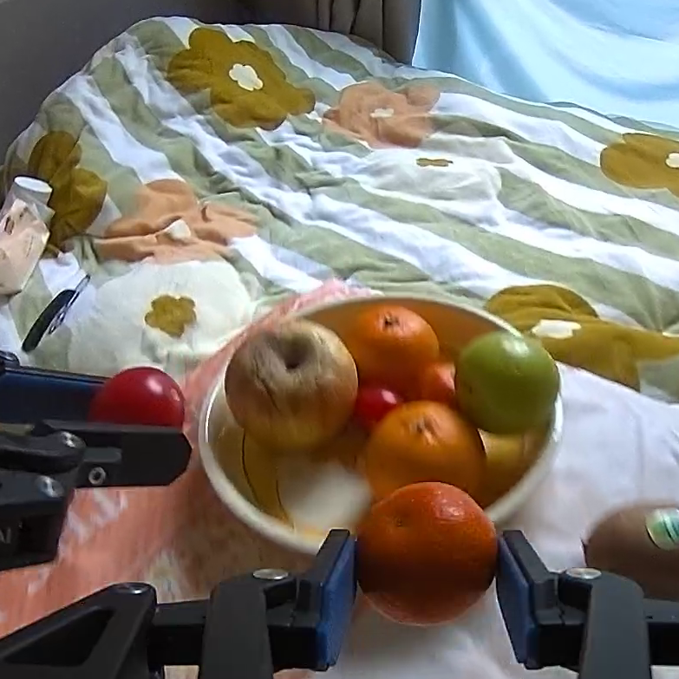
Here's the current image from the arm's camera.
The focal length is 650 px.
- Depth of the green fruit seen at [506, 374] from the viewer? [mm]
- 316 mm
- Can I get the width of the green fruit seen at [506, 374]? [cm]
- 5 cm
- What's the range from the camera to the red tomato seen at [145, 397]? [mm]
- 188 mm
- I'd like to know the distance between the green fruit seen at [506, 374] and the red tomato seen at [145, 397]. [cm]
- 18 cm
